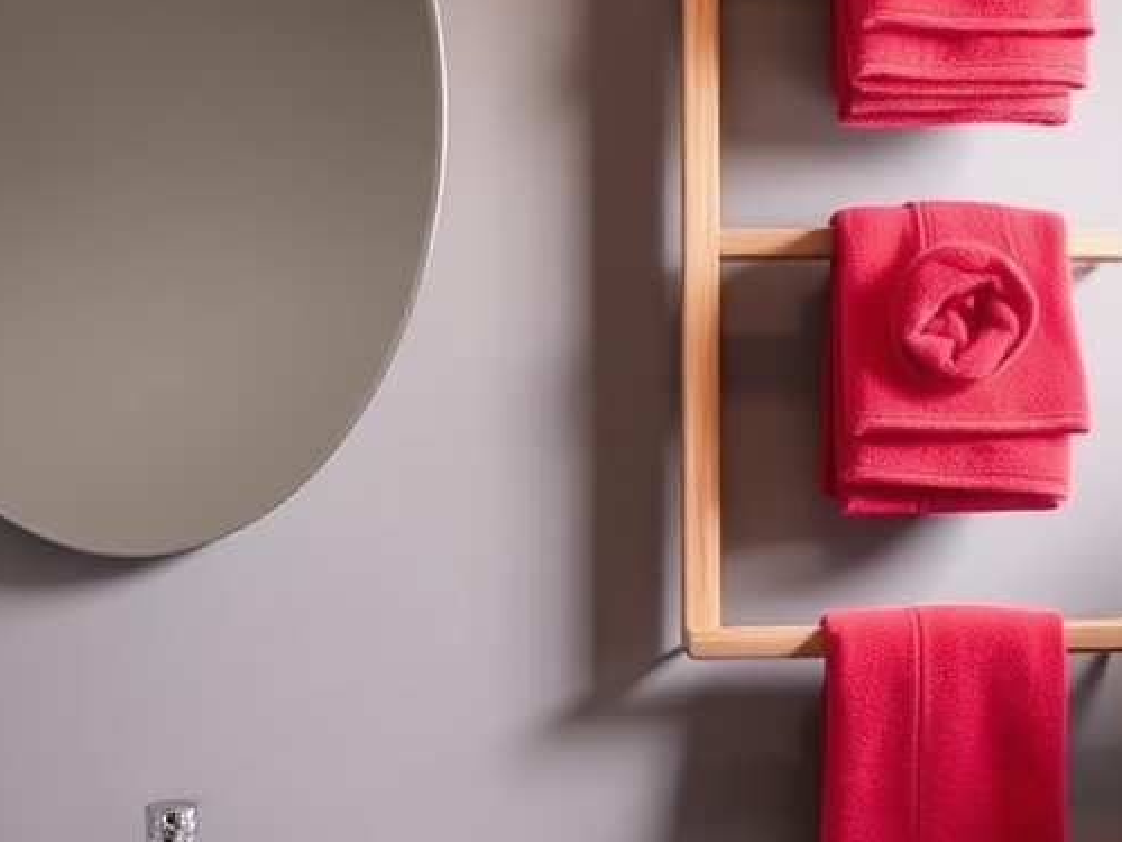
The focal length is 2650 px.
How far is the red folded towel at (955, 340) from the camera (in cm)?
225.0
